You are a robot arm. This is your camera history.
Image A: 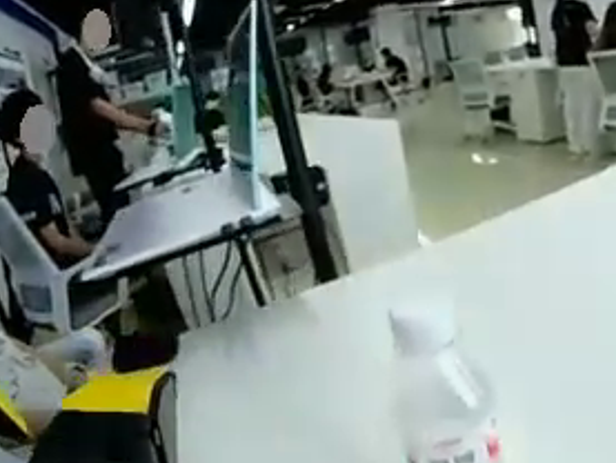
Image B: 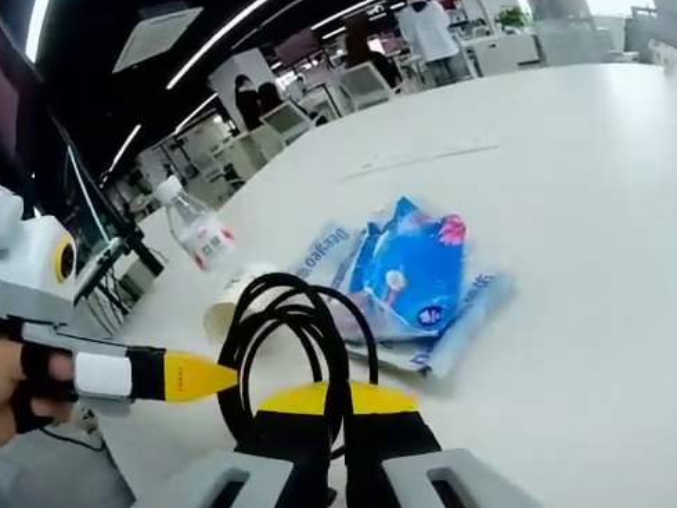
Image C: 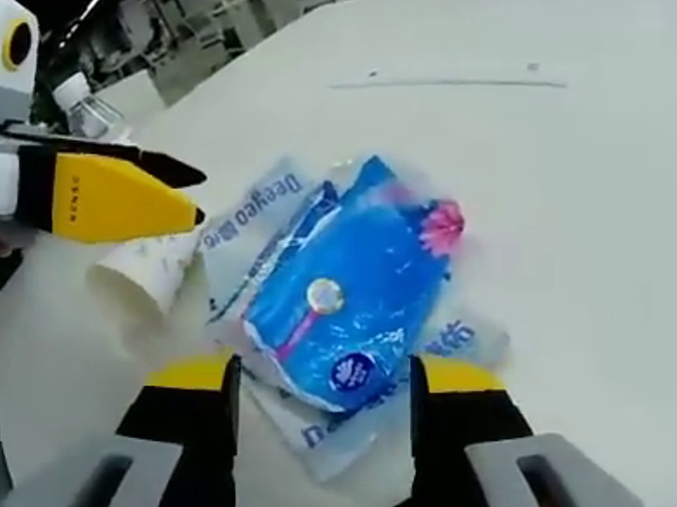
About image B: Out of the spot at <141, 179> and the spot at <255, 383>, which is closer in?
Looks like the spot at <255, 383>.
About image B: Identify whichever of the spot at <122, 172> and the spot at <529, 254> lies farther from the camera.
the spot at <122, 172>
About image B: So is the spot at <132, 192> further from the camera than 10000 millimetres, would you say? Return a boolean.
false
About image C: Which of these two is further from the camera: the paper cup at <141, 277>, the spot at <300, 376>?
The paper cup at <141, 277> is the more distant one.
